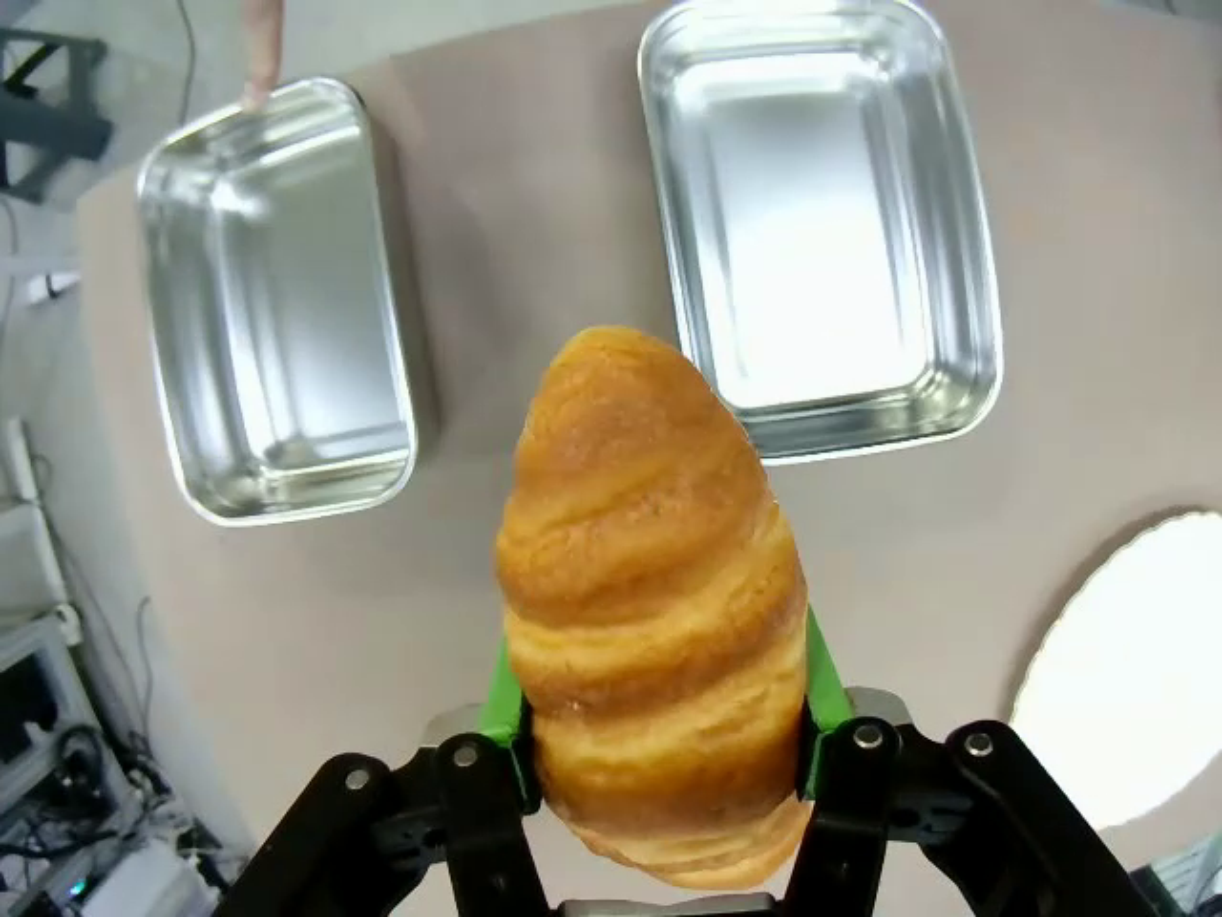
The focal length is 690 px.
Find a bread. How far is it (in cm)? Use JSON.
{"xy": [652, 572], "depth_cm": 10.4}
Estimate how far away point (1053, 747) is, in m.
0.33
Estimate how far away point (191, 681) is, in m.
0.37
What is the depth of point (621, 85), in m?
0.28
